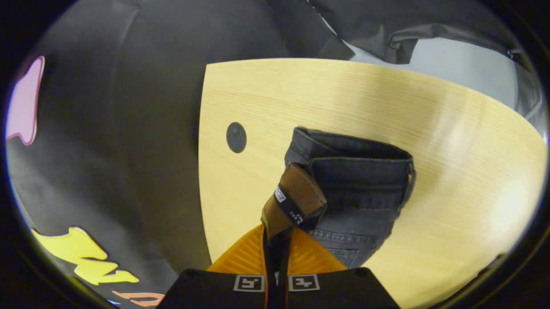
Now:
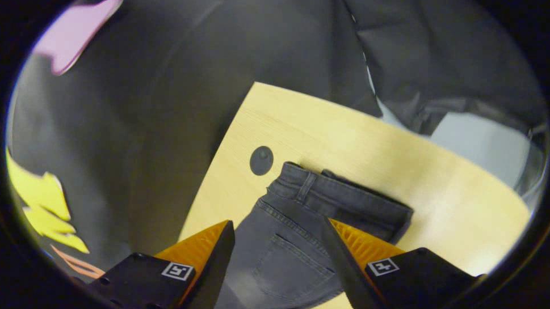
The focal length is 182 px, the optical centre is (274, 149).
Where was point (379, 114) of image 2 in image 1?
[349, 54]
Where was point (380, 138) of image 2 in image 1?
[345, 83]
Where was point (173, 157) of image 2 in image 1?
[163, 164]
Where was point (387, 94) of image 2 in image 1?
[350, 33]
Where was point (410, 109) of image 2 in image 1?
[378, 42]
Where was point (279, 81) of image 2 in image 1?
[230, 55]
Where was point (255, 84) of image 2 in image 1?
[208, 66]
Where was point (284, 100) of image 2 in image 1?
[239, 73]
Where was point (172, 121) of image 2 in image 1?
[145, 132]
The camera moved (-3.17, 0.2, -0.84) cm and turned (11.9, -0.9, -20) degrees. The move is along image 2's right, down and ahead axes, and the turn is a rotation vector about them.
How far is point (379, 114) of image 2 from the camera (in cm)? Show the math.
Match in image 1: (349, 54)
Lens distortion: too large to triangulate
Estimated depth ≈ 86.7 cm
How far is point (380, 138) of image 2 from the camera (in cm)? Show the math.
Match in image 1: (345, 83)
Lens distortion: too large to triangulate
Estimated depth ≈ 21.0 cm
